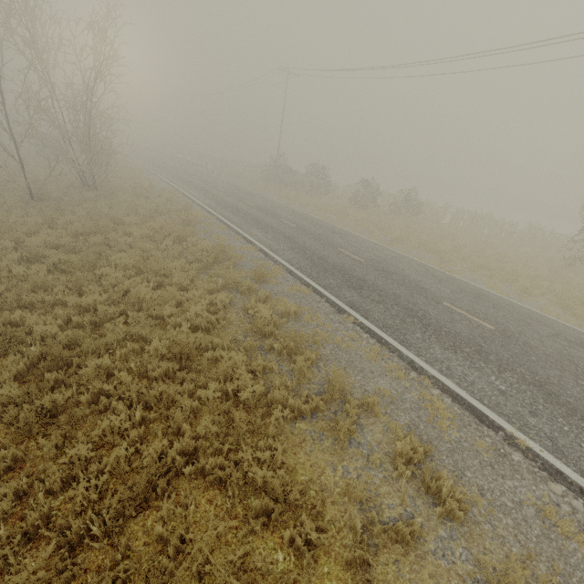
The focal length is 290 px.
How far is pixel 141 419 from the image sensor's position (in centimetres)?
523

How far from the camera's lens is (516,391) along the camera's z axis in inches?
263

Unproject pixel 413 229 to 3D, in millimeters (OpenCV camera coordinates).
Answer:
(9295, -4770, 22281)

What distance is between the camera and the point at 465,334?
863 cm

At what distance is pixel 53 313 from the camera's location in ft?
25.2

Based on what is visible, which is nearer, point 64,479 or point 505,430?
point 64,479

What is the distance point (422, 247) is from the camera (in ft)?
58.7

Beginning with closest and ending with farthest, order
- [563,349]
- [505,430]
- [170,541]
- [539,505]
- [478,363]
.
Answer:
[170,541] → [539,505] → [505,430] → [478,363] → [563,349]

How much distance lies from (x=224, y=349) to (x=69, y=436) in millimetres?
3264

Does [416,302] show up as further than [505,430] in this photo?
Yes

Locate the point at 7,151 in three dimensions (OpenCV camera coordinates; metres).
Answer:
(-14.23, -7.01, 14.62)

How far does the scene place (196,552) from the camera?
3.63 metres

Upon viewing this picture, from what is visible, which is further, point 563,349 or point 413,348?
point 563,349

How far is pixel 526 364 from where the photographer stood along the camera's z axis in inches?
300

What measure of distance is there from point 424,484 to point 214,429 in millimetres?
3517

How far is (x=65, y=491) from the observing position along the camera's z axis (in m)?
4.17

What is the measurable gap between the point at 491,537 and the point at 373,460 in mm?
1771

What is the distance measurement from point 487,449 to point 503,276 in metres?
11.5

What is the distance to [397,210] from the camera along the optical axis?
26.0 metres

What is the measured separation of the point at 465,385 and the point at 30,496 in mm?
7963

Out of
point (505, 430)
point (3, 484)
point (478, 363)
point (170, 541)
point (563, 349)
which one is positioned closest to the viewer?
point (170, 541)

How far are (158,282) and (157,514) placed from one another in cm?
727

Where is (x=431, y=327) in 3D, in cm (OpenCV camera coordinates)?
(420, 106, 882)
